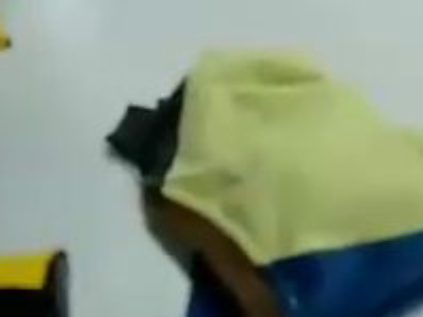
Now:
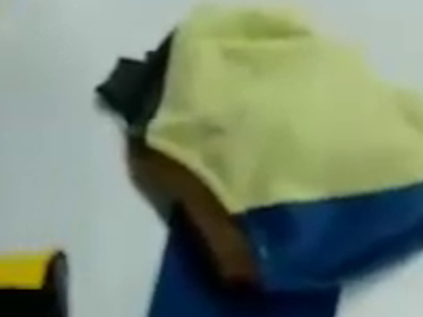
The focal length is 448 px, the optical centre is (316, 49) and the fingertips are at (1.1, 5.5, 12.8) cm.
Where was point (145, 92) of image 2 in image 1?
[158, 141]
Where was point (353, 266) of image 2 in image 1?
[383, 311]
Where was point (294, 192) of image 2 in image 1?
[320, 241]
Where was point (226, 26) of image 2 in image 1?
[236, 71]
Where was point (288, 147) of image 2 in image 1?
[307, 194]
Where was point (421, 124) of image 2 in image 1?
out of view
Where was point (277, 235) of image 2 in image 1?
[305, 284]
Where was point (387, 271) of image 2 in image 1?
[414, 313]
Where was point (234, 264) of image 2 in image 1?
[260, 314]
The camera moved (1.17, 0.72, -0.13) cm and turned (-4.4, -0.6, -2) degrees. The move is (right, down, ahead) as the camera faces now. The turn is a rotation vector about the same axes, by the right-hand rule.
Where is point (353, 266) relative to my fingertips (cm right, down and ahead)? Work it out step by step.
Same point in image 1: (383, 311)
Lens distortion: too large to triangulate
Depth ≈ 20.8 cm
Right of the camera ≈ 1.9 cm
Down from the camera ≈ 11.0 cm
From the fingertips = (right, down, depth) - fingertips = (1.9, 11.0, 20.8) - (1.1, 5.5, 12.8) = (0.8, 5.5, 8.0) cm
If I closed now, would that point be between the fingertips? no
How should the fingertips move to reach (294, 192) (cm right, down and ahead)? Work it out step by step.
Same point in image 1: (320, 241)
Lens distortion: large, but it has little effect on this depth
With the camera's turn undone = (320, 241) rotated by (4.4, 0.6, 2) degrees = (319, 202)
Disparity in x = 319 - 294 = 25 px
Pixels from centre = 319 - 316 = 3 px
Depth = (focal length × move right - pixels from centre × move ahead) / disparity = (448 × 1.17 - 3 × (-0.13)) / 25 = (524.16 - (-0.39)) / 25 = 524.55 / 25 = 21.0 cm
Right of the camera ≈ -1.1 cm
Down from the camera ≈ 6.9 cm
From the fingertips = (right, down, depth) - fingertips = (-1.1, 6.9, 21.0) - (1.1, 5.5, 12.8) = (-2.2, 1.4, 8.2) cm
If I closed now, would that point be between the fingertips? no
